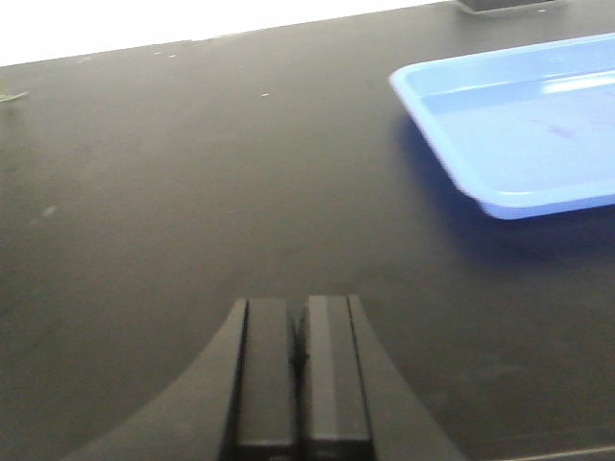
nearest to cam (point 380,217|point 117,148) ... point 380,217
nearest to cam (point 453,36|point 306,183) ... point 306,183
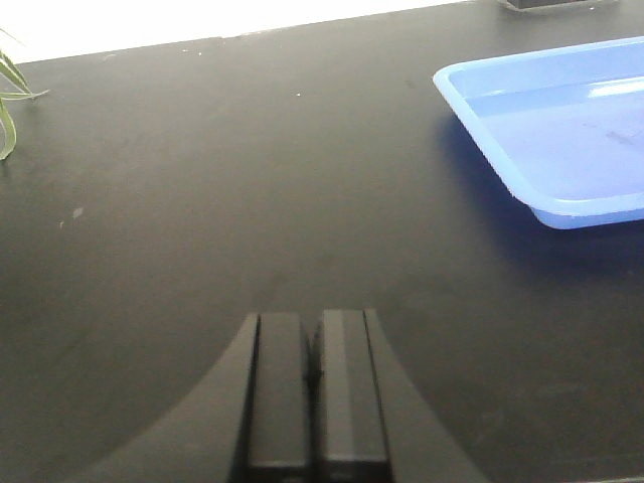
nearest to cam (point 55,407|point 565,411) ... point 565,411
nearest to cam (point 493,201|point 295,426) ... point 295,426
